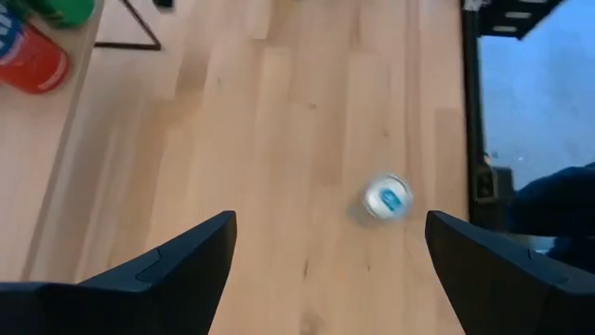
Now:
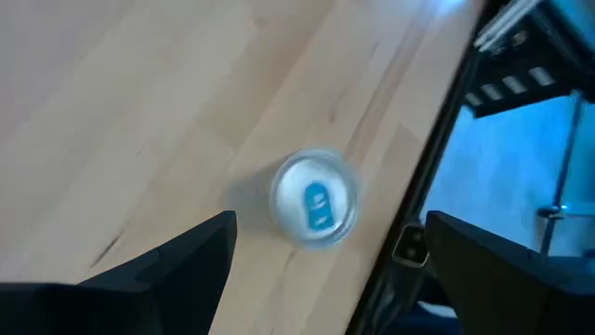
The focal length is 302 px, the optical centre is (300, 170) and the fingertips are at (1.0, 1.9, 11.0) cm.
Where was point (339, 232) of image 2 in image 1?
[407, 206]
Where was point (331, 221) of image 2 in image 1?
[400, 203]
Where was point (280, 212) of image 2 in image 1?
[376, 212]
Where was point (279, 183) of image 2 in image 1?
[367, 199]
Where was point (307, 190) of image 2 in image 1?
[381, 195]
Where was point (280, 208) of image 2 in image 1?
[375, 210]
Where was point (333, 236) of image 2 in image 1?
[405, 210]
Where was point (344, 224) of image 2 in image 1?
[407, 202]
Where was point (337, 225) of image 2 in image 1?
[404, 204]
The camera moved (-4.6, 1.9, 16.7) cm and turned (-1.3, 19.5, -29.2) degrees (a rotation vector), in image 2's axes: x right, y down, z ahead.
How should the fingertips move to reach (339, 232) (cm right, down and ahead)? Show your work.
Match in image 1: (407, 206)
Lens distortion: small
Corrected for the turn = (407, 206) rotated by (1.3, -19.5, 29.2) degrees = (277, 218)
Disparity in x = 277 - 339 = -62 px
Pixels from centre = 277 - 300 = -23 px
Depth = (focal length * move right - pixels from centre * move ahead) / disparity = (302 * (-4.6) - (-23) * 16.7) / (-62) = (-1389.2 - (-384.1)) / (-62) = -1005.1 / (-62) = 16.2 cm
Right of the camera = (x - centre x) * depth / focal length = (339 - 300) * 16.2 / 302 = 2.1 cm
Down from the camera = (y - centre y) * depth / focal length = (232 - 170) * 16.2 / 302 = 3.3 cm
From the fingertips = (right, down, depth) - fingertips = (2.1, 3.3, 16.2) - (1.0, 1.9, 11.0) = (1.1, 1.4, 5.2) cm
Between the fingers? no
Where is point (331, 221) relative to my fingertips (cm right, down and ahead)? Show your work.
Match in image 1: (400, 203)
Lens distortion: small
Corrected for the turn = (400, 203) rotated by (1.3, -19.5, 29.2) degrees = (272, 213)
Disparity in x = 272 - 331 = -59 px
Pixels from centre = 272 - 300 = -28 px
Depth = (focal length * move right - pixels from centre * move ahead) / disparity = (302 * (-4.6) - (-28) * 16.7) / (-59) = (-1389.2 - (-467.6)) / (-59) = -921.6 / (-59) = 15.6 cm
Right of the camera = (x - centre x) * depth / focal length = (331 - 300) * 15.6 / 302 = 1.6 cm
Down from the camera = (y - centre y) * depth / focal length = (221 - 170) * 15.6 / 302 = 2.6 cm
From the fingertips = (right, down, depth) - fingertips = (1.6, 2.6, 15.6) - (1.0, 1.9, 11.0) = (0.6, 0.7, 4.6) cm
Between the fingers? no
